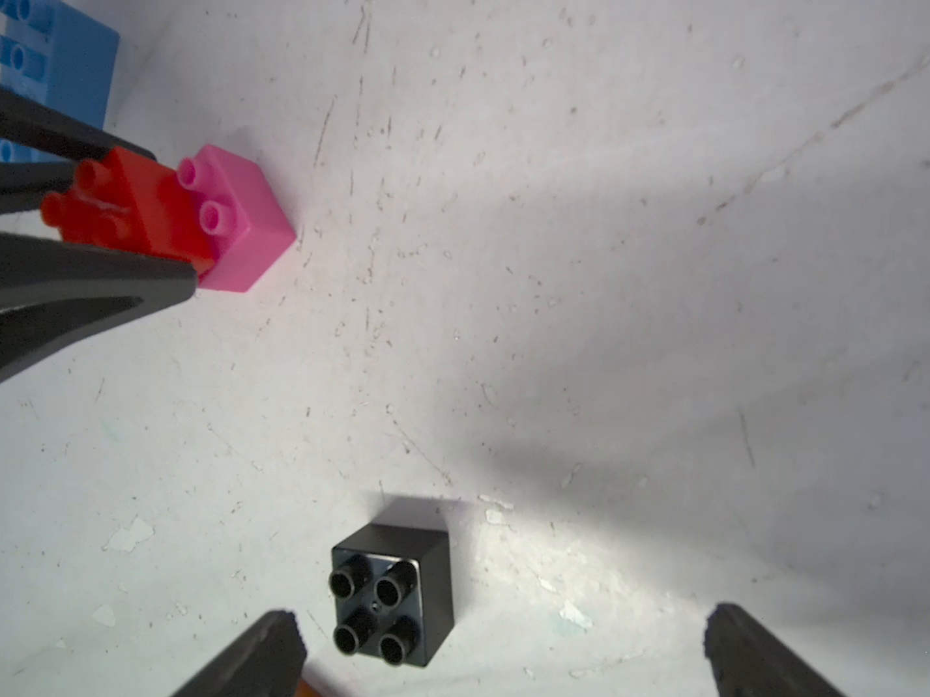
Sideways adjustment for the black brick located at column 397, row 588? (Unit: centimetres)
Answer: Left: 2.9 centimetres
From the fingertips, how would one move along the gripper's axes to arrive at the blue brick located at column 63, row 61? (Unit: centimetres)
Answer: Left: 16.3 centimetres; up: 11.5 centimetres; forward: 13.2 centimetres
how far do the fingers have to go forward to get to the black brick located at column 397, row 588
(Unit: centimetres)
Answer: About 2.3 centimetres
